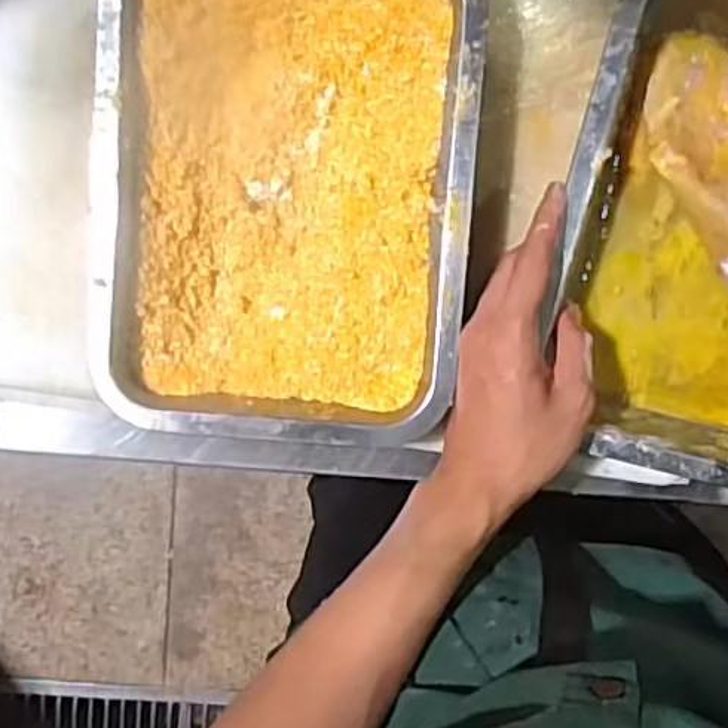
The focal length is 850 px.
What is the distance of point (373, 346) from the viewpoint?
46.9 centimetres

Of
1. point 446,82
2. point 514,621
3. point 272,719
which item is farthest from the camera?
point 446,82

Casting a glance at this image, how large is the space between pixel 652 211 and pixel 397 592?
262 millimetres

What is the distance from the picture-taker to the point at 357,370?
1.551ft

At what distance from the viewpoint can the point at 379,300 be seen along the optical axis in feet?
1.517

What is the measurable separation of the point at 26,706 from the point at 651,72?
1.378 m

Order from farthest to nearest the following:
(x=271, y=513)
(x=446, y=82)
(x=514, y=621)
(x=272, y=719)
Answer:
(x=271, y=513) > (x=446, y=82) > (x=514, y=621) > (x=272, y=719)

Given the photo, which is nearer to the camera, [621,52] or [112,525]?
[621,52]

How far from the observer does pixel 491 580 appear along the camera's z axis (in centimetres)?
44.6

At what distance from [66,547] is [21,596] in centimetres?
10.9

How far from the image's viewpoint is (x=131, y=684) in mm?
1409

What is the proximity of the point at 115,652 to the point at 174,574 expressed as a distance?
0.539 feet

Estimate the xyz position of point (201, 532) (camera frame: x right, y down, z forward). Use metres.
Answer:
(-0.263, 0.275, 1.396)

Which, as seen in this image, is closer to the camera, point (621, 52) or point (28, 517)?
point (621, 52)

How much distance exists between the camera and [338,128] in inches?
18.64

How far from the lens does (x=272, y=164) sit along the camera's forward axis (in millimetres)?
480

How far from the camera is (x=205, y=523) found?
1.395m

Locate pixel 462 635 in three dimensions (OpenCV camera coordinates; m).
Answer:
(0.048, 0.132, 0.411)

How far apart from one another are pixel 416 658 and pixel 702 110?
1.067ft

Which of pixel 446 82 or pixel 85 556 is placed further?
pixel 85 556

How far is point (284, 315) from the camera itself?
1.564 feet

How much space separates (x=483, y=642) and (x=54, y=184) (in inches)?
13.46

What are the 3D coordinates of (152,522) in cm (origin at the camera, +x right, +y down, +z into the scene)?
(-34.4, 25.9, 140.2)
